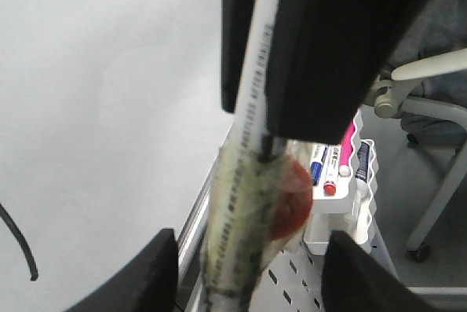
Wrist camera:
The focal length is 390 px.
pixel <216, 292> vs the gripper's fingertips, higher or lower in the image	Lower.
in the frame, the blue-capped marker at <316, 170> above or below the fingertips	Above.
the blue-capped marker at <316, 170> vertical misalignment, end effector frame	13.4cm down.
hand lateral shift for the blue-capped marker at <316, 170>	9.0cm to the right.
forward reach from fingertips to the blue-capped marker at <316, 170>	36.3cm.
